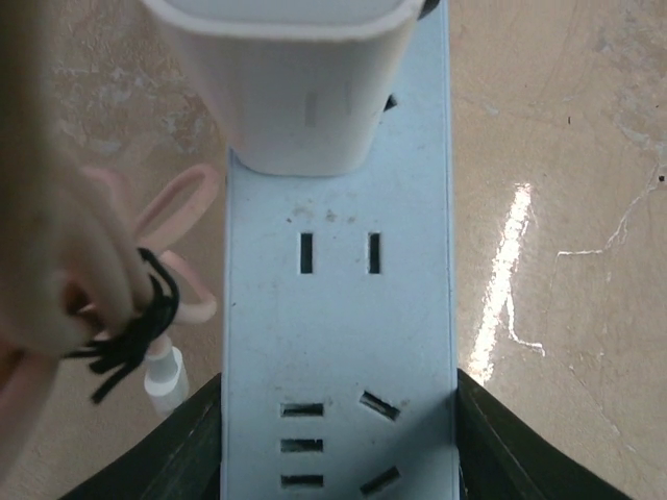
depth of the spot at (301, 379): 7.5 centimetres
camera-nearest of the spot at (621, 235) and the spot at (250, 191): The spot at (250, 191)
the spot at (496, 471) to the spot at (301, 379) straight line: 3.5 centimetres
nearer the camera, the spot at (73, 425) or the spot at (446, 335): The spot at (446, 335)
